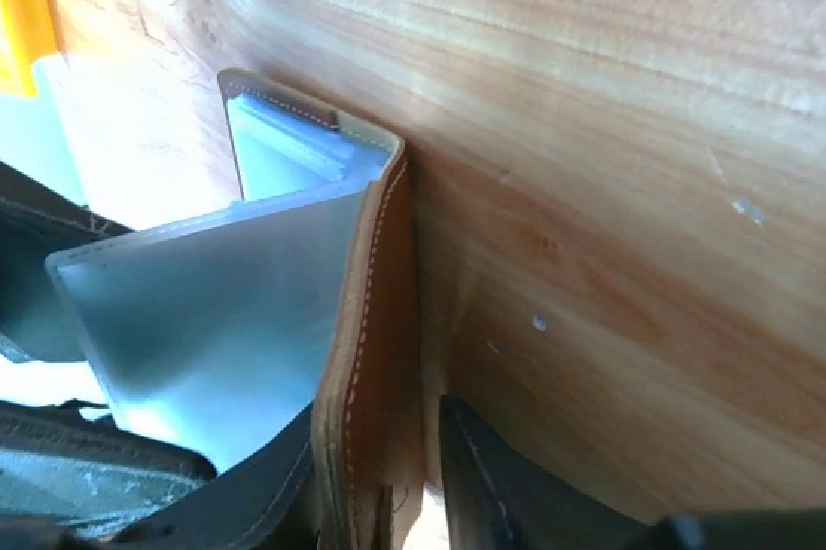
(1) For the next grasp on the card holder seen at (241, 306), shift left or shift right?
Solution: Left for the card holder seen at (241, 306).
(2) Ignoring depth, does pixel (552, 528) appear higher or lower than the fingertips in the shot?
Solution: Pixel (552, 528) is lower in the shot.
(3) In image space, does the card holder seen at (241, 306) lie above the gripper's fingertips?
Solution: Yes.
